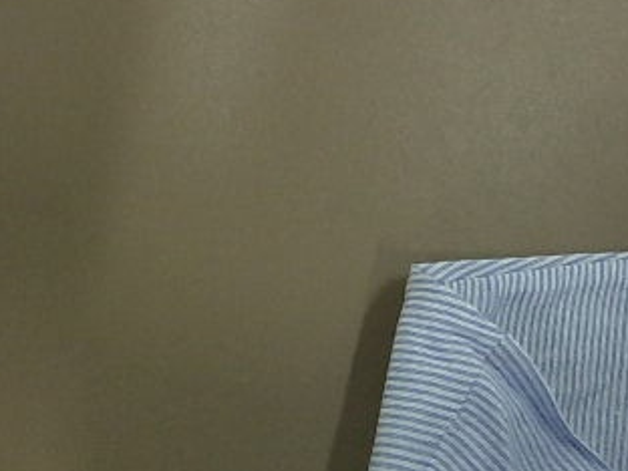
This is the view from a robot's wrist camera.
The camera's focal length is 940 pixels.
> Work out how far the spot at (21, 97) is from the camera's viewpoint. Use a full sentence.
From the lens, the spot at (21, 97) is about 0.252 m away.
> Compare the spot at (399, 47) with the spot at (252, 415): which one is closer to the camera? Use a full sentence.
Of the spot at (399, 47) and the spot at (252, 415), the lower depth value goes to the spot at (252, 415).
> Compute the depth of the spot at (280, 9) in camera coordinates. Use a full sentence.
The estimated depth of the spot at (280, 9) from the camera is 0.283 m.
